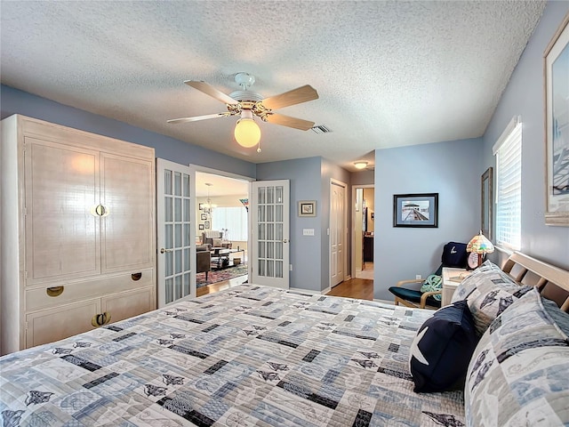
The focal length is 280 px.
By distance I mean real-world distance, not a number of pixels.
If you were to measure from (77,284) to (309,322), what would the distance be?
2.16 metres

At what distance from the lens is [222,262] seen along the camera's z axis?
8.32m

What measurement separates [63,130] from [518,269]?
12.2 feet

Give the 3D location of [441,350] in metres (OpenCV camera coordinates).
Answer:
(0.62, 0.55, 1.13)

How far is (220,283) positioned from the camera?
6242 millimetres

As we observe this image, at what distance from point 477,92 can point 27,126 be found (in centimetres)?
376

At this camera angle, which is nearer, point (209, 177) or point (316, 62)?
point (316, 62)

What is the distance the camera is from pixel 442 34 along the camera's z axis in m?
1.71

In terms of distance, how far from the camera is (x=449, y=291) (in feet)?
8.79

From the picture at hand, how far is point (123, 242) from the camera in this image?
9.79 feet

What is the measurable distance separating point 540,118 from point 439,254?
2999 mm

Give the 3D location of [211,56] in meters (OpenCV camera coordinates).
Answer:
(-0.50, -1.08, 1.95)

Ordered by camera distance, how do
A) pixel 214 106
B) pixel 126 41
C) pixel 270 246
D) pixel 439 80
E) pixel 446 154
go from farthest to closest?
pixel 270 246, pixel 446 154, pixel 214 106, pixel 439 80, pixel 126 41

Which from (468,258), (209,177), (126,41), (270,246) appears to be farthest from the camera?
(209,177)

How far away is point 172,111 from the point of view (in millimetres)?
2979

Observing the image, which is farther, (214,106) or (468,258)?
(468,258)

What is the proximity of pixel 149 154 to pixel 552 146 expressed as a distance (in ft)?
11.2

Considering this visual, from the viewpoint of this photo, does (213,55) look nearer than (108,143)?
Yes

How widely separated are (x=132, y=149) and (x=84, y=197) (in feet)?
2.43

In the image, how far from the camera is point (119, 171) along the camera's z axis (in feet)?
9.68

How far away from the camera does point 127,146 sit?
9.95 ft

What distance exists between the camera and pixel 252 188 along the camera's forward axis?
5.70 m

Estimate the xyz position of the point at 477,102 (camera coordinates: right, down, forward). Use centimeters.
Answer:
(184, -105, 270)
